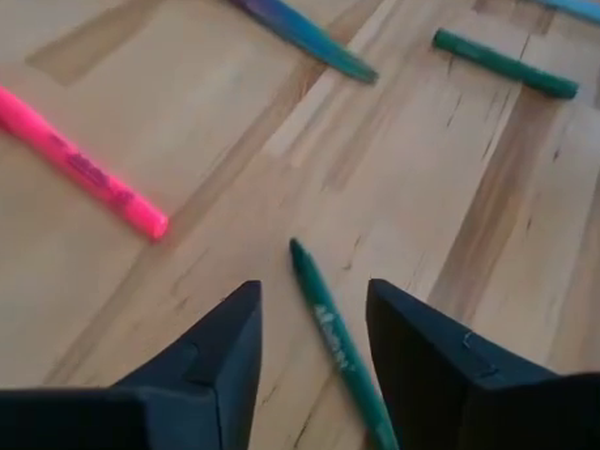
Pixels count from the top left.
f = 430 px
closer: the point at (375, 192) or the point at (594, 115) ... the point at (375, 192)
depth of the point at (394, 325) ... 3.3 inches
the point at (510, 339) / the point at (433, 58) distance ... 5.8 inches
